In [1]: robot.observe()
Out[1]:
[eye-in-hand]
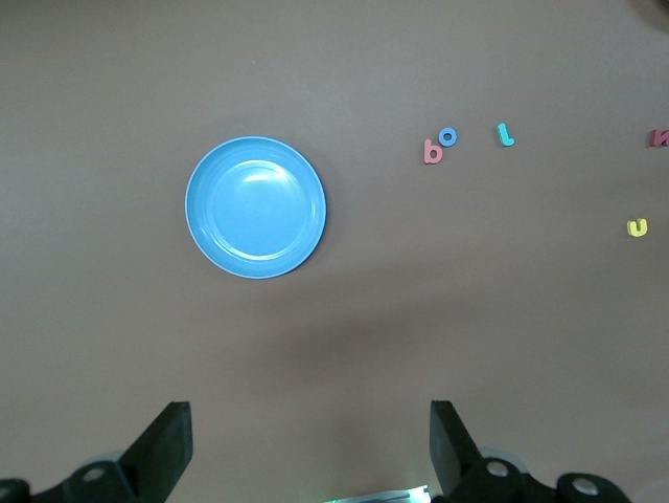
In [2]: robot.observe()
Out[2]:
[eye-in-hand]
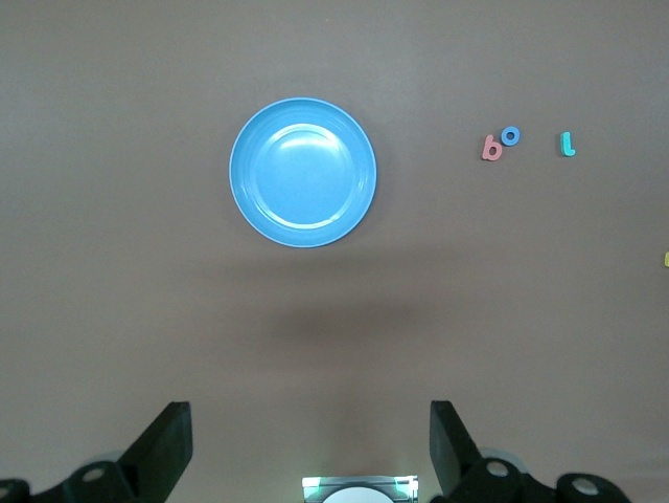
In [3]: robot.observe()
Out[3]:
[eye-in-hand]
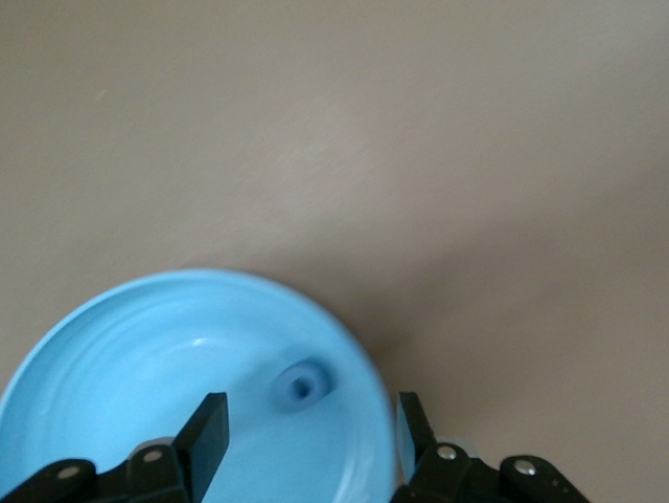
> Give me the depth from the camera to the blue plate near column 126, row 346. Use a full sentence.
From the look of it, the blue plate near column 126, row 346 is 212 millimetres from the camera.
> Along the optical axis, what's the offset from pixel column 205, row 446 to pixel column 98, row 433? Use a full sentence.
The additional distance from the camera to pixel column 98, row 433, beyond pixel column 205, row 446, is 82 millimetres.
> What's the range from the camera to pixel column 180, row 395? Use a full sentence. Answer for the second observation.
Looking through the camera, pixel column 180, row 395 is about 647 millimetres away.
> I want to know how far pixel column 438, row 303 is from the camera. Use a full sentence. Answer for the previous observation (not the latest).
The camera sees pixel column 438, row 303 at a depth of 606 millimetres.
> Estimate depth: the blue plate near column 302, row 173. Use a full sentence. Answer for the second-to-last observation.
The depth of the blue plate near column 302, row 173 is 561 millimetres.
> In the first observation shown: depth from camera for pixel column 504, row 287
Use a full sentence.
Pixel column 504, row 287 appears at a camera distance of 605 millimetres.
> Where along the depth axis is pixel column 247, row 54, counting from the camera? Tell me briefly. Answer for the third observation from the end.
Pixel column 247, row 54 is at a depth of 552 millimetres.
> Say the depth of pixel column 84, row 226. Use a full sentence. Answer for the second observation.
In camera coordinates, pixel column 84, row 226 has a depth of 587 millimetres.
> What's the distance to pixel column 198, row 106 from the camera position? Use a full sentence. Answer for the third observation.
The distance from the camera to pixel column 198, row 106 comes out to 221 millimetres.
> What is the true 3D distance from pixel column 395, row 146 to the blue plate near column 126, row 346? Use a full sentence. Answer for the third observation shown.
As the crow flies, pixel column 395, row 146 to the blue plate near column 126, row 346 is 182 millimetres.
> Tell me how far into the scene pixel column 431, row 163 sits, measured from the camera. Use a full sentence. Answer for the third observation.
Along the camera's viewing axis, pixel column 431, row 163 is 232 millimetres out.
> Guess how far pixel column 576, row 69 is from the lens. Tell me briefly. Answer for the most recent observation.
Pixel column 576, row 69 is at a depth of 237 millimetres.
